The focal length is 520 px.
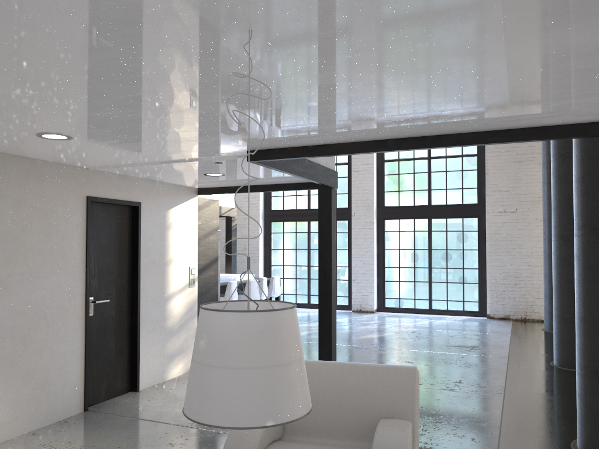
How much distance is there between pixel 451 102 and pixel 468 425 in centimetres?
301

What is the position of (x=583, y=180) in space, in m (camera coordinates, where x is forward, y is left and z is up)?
(3.87, -2.12, 0.38)

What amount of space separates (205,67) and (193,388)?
1.30 m

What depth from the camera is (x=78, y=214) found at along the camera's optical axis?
4.81 meters

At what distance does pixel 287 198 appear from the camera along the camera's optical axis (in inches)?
529

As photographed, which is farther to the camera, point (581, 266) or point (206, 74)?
point (581, 266)

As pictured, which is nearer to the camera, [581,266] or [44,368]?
[581,266]

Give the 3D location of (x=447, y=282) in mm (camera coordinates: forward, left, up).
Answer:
(11796, -3372, -1128)

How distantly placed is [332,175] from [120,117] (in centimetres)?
307

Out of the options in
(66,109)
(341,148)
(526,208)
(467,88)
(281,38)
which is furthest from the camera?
(526,208)

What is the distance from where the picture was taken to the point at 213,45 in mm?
1936

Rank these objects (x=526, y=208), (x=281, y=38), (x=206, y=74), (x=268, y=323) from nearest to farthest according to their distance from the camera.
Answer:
(x=268, y=323), (x=281, y=38), (x=206, y=74), (x=526, y=208)

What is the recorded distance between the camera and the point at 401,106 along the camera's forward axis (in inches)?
109

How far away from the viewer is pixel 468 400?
5.21 meters

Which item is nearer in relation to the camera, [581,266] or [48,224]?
[581,266]

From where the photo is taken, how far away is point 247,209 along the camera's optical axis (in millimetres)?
13519

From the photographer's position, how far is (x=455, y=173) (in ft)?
38.7

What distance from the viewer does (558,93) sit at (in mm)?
2539

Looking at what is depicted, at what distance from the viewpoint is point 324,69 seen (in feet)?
7.21

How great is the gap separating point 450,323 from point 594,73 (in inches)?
345

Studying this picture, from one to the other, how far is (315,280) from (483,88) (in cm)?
1079

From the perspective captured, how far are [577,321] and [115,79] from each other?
3.62 m

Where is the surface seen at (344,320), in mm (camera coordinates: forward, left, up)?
(10953, -945, -1850)
